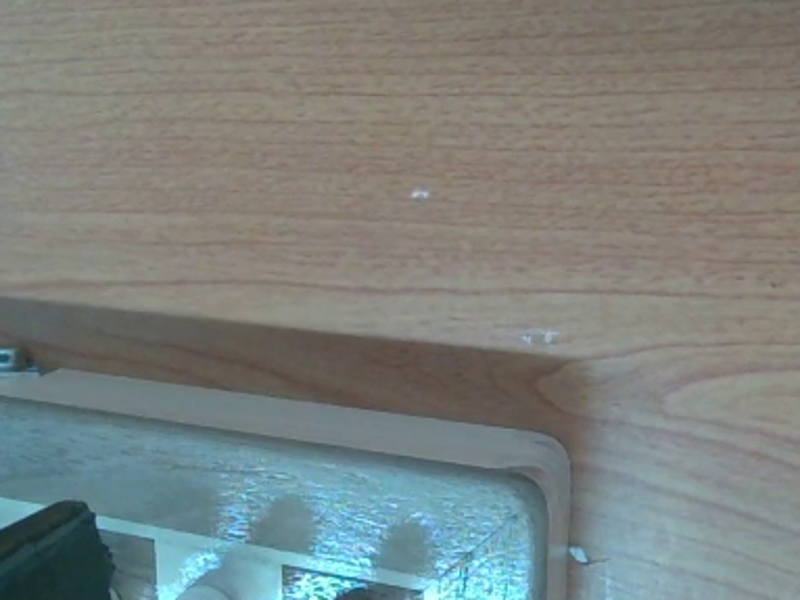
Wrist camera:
**Question:** how far is the lightly sheened wood-grain board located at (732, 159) in front of gripper along the direction its pointing
Answer in cm.
**Answer:** 7.6 centimeters

**Question:** Give the up/down error between the gripper's forward axis and the lightly sheened wood-grain board, measured in the wrist camera view. Answer in cm.
**Answer:** Up 2.5 centimeters

**Question:** Give the horizontal offset in the image from the fingertips to the lightly sheened wood-grain board. Answer in cm.
**Answer:** Right 4.1 centimeters

